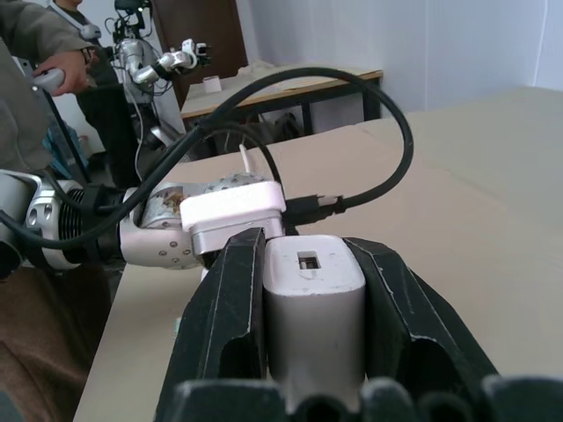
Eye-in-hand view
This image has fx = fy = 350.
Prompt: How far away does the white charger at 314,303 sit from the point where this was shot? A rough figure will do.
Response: Approximately 3 inches.

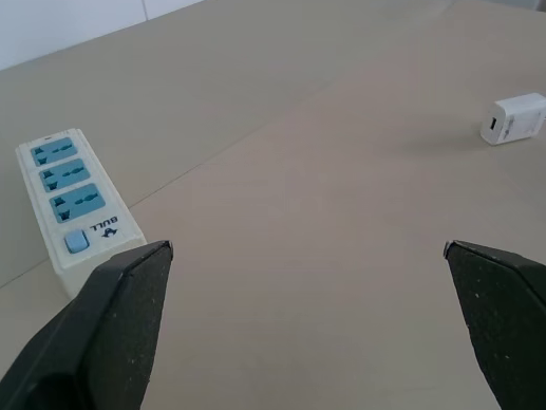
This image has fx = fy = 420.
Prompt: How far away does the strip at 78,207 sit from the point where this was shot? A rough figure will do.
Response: Approximately 11 inches.

